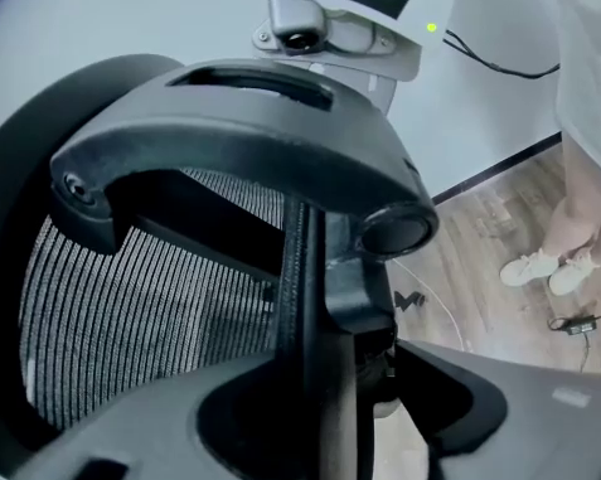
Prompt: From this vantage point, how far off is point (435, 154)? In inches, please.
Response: 27.3 in.

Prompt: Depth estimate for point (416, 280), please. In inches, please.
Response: 33.4 in.

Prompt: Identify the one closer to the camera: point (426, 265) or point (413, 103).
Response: Point (413, 103).

